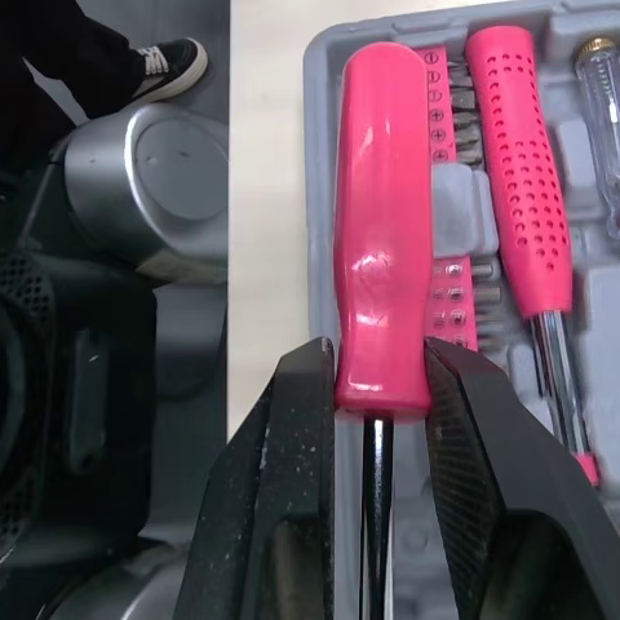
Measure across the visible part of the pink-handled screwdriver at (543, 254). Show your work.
Real size ≈ 2.0 cm
Edge pixels: (503, 261), (569, 250)
Size in pixels = sqrt((569 - 503)^2 + (261 - 250)^2) = 67 px
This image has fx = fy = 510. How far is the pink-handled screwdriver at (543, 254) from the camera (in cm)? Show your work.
Distance = focal length * real size / size in pixels = 510 * 2.0 / 67 = 15.2 cm
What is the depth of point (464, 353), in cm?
8.8
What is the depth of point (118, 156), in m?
0.25
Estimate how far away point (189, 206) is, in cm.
26.8
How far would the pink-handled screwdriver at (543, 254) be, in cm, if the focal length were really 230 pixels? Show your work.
Distance = focal length * real size / size in pixels = 230 * 2.0 / 67 = 6.9 cm
